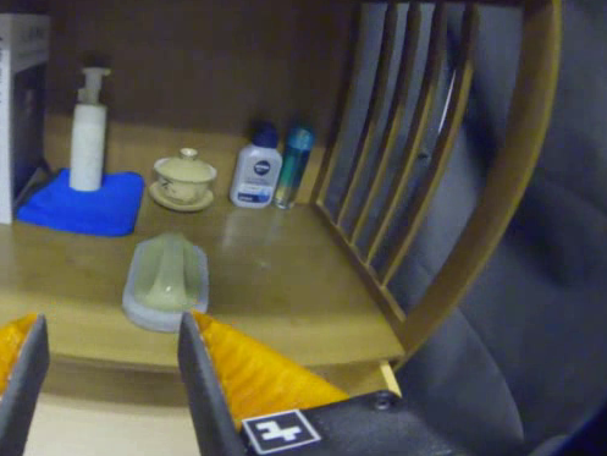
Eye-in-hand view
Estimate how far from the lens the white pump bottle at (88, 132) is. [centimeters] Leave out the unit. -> 42.1
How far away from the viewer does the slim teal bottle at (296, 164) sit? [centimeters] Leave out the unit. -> 57.2
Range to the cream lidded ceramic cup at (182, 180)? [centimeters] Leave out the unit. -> 46.4
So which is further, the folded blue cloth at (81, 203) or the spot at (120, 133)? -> spot at (120, 133)
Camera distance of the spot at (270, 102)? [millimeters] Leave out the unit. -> 530
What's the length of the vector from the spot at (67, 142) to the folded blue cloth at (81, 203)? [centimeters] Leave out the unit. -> 13.5
